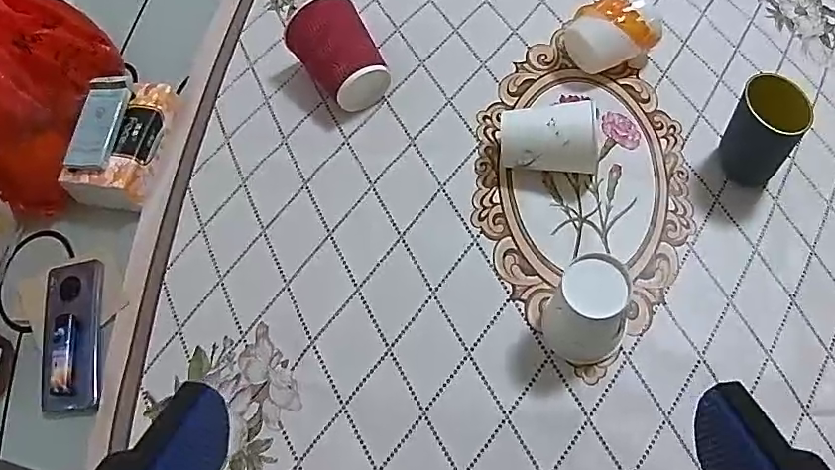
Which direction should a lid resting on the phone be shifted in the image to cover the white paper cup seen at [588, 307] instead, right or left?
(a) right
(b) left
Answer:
(a)
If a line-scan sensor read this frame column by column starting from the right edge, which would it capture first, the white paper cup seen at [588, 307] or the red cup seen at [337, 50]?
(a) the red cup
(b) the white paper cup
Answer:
(b)
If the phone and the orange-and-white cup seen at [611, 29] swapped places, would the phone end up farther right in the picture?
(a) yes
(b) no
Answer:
(a)
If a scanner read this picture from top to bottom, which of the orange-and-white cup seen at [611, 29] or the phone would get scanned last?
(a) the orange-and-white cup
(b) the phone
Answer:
(b)
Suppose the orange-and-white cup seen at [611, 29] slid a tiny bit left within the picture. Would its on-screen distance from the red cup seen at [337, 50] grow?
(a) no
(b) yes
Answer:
(a)
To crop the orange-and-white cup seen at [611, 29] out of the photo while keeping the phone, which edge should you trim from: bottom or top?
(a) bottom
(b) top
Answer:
(b)
